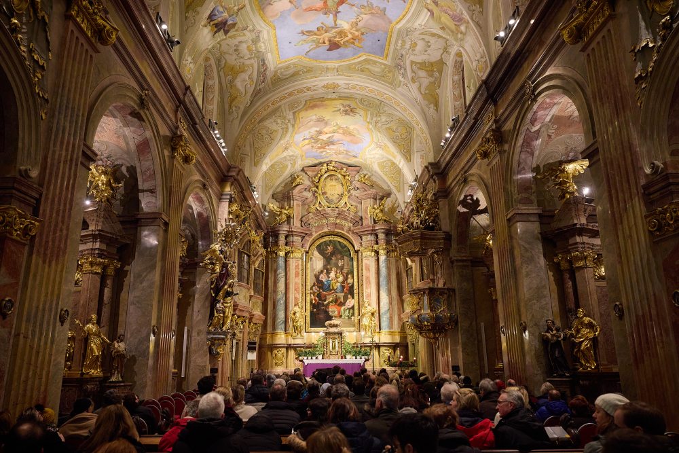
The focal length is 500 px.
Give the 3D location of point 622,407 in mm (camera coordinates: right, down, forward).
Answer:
(1692, 1082, 2990)

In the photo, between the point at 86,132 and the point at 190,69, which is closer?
the point at 86,132

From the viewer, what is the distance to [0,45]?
17.9 feet

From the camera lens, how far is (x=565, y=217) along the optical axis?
411 inches

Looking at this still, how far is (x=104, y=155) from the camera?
439 inches

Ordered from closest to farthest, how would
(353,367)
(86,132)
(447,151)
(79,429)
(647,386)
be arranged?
(79,429)
(647,386)
(86,132)
(447,151)
(353,367)

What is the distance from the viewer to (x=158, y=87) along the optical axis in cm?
1055

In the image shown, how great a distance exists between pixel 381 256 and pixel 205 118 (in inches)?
470

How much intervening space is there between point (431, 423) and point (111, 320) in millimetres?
9515

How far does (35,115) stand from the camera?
6.09 m

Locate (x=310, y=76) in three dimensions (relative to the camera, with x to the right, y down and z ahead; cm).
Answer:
(-101, -523, 1745)

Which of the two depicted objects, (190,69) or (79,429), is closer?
(79,429)

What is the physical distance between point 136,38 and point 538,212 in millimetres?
8743

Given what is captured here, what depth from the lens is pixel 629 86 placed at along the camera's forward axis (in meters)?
6.53

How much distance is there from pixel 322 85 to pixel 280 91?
159cm

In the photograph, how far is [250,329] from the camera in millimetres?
19688

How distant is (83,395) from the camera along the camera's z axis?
918cm

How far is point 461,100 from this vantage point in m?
14.7

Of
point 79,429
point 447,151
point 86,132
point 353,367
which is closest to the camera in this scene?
point 79,429

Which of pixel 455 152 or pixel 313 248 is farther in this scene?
pixel 313 248

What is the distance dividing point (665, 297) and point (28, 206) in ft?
25.1

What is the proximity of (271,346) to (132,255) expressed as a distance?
1227 centimetres

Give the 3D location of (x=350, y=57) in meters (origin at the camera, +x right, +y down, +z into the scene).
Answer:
(0.35, -5.60, 16.59)
